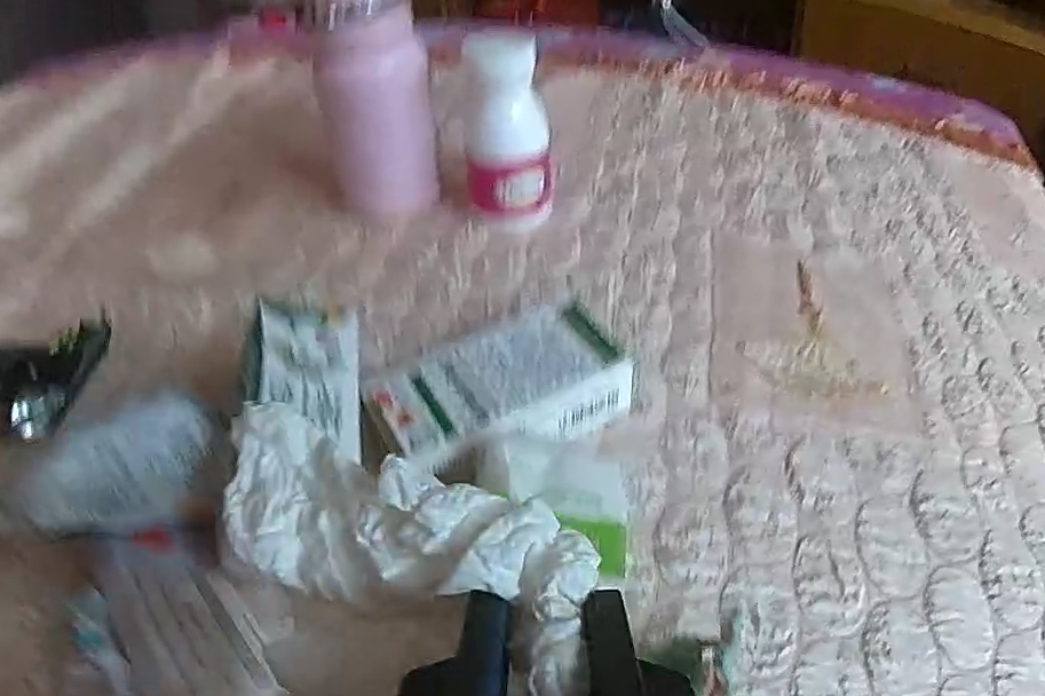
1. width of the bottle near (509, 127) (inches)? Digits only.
1.8
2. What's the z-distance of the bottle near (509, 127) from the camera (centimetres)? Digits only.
35.6
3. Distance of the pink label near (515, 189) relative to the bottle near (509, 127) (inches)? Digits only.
1.4
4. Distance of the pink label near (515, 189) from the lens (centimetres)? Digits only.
37.9
